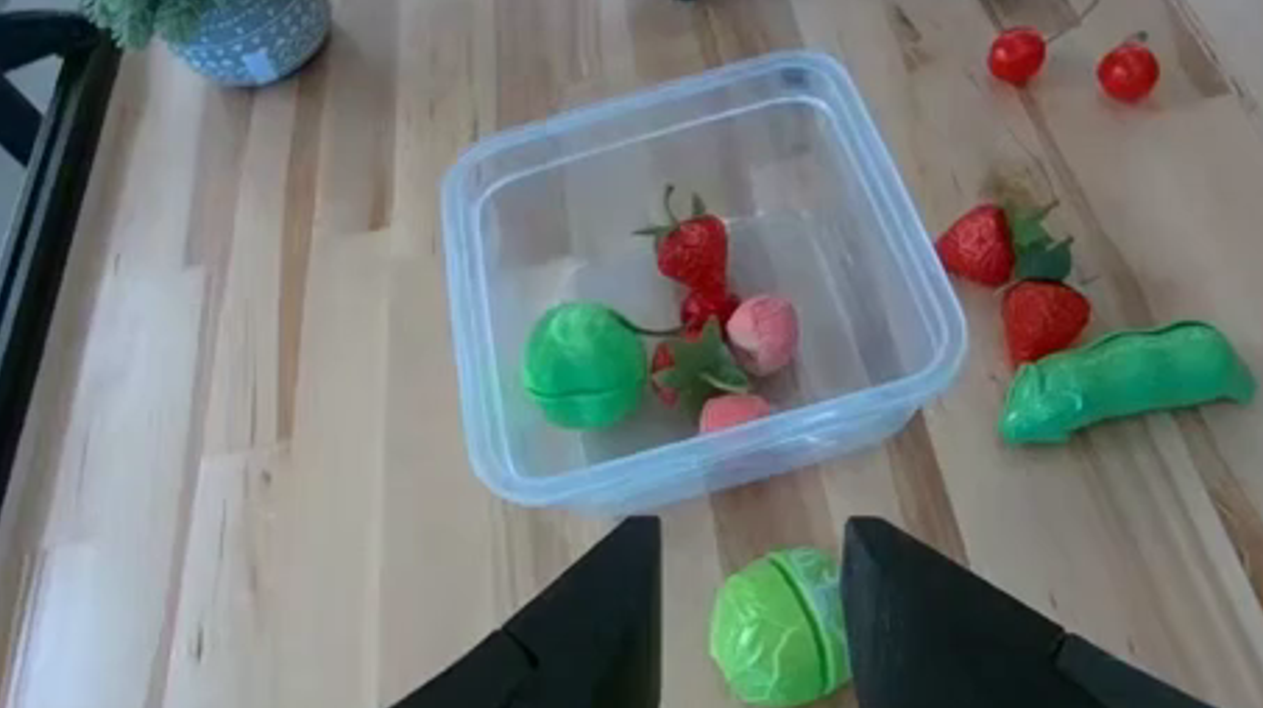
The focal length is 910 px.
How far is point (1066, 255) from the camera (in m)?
0.365
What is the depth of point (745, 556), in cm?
34.2
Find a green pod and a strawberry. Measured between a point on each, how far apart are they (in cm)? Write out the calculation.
Green pod: at (1127, 383), depth ~ 32.2 cm
Strawberry: at (687, 249), depth ~ 37.0 cm
Offset across the image ~ 16.8 cm
Depth offset = 37.0 - 32.2 = 4.8 cm
Straight-line distance = sqrt(offset across the image**2 + depth offset**2) = sqrt(16.8**2 + 4.8**2) = 17.5 cm
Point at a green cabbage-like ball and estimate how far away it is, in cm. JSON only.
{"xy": [770, 628], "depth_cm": 29.1}
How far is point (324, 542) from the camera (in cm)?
37.5
